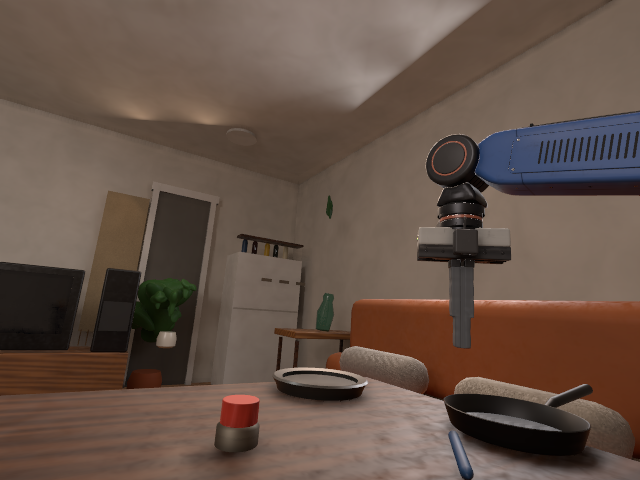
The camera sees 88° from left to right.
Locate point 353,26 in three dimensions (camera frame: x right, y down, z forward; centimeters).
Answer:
(24.0, -153.1, 239.2)

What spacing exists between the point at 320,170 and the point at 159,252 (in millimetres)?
2433

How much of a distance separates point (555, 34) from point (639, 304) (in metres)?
2.011

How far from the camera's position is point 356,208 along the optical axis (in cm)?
399.8

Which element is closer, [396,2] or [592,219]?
[592,219]

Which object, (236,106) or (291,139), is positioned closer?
(236,106)

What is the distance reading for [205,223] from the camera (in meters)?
4.529

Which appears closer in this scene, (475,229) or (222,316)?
(475,229)

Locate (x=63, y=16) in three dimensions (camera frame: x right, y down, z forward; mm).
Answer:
(-1910, -1664, 2484)

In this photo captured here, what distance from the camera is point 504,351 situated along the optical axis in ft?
5.515

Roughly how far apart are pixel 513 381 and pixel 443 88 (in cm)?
244.3

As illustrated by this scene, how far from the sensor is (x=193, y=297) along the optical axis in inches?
169.81

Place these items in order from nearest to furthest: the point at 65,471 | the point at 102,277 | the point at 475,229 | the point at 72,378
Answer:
the point at 65,471
the point at 475,229
the point at 72,378
the point at 102,277

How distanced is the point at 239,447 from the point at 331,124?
3.575 meters

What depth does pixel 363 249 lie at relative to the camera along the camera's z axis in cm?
375.1

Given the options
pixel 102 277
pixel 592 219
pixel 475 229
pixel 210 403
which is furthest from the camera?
pixel 102 277

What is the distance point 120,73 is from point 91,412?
3.432 m

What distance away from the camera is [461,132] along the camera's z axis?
2.877m

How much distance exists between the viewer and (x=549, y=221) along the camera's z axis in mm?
2162

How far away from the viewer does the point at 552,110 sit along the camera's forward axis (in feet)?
7.428

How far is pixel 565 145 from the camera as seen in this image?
1.372ft

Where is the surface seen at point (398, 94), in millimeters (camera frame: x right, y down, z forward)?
(727, -1347, 3088)

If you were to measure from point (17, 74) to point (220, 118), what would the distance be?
187.5cm
